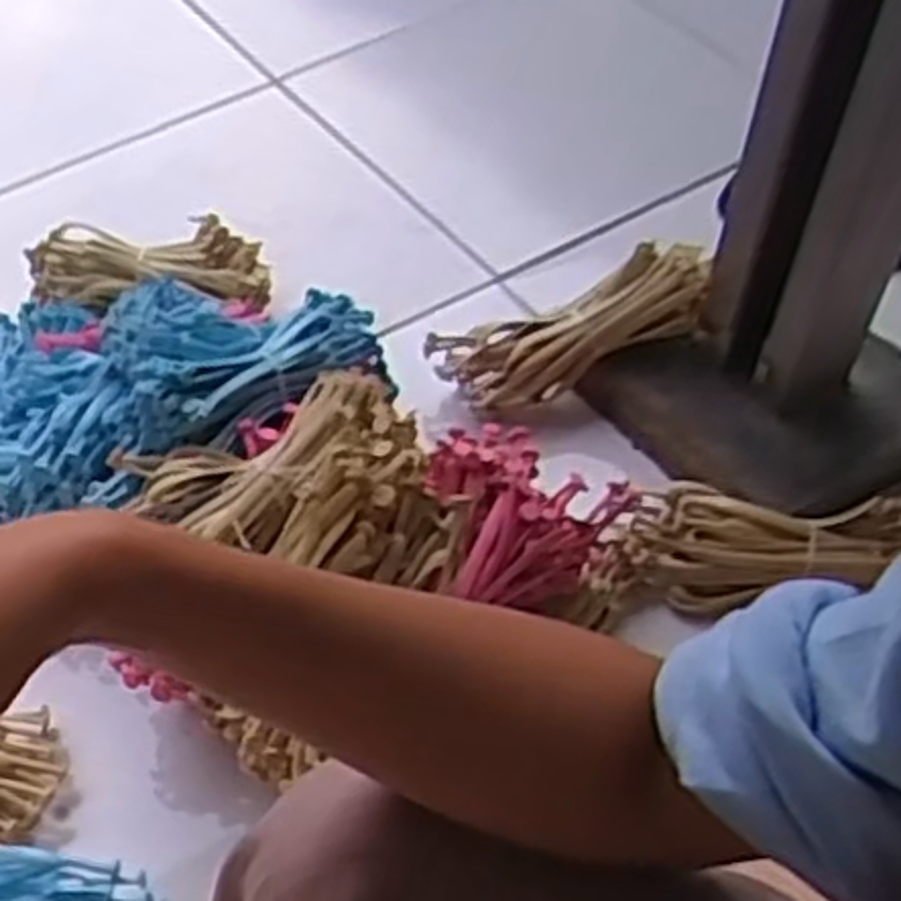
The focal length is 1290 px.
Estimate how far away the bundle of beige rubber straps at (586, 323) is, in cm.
101.3
